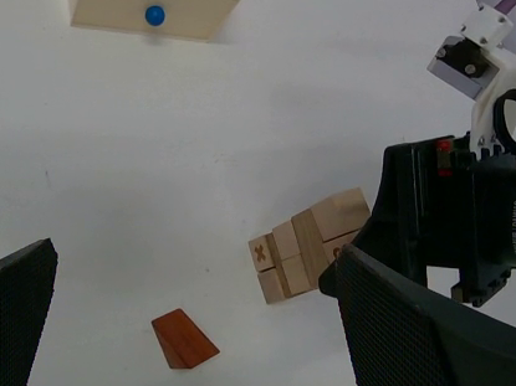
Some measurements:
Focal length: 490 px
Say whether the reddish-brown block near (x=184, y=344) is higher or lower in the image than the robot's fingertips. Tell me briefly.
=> The reddish-brown block near (x=184, y=344) is lower in the image.
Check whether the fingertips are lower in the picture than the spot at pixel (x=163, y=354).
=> No.
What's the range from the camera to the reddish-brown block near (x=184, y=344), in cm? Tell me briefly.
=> 39.4 cm from the camera.
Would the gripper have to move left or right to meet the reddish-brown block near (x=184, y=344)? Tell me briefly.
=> Hmm, left.
